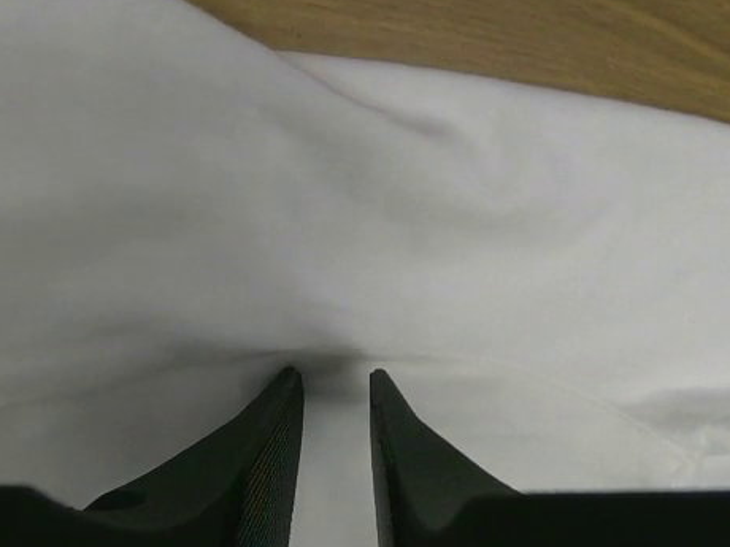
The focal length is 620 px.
1. How far apart are point 310,460 and point 710,114 in real space, point to point? No need to be exact.
Roughly 15 cm in a straight line.
2. Any idea how far point 405,349 is from point 46,281? No need to be exact.
It comes to 9 cm.
3. In this picture, how far from the camera is point 368,179? No need to be exact.
Roughly 15 cm from the viewpoint.
4. How big is the depth gap between point 710,114 and point 310,460? No need to be exact.
About 3 cm.
5. Between point 46,281 and point 405,349, which is nearer the lens?
That would be point 46,281.
6. Please determine how far apart point 521,270 and point 368,179 are. No need to be exact.
It's about 5 cm.
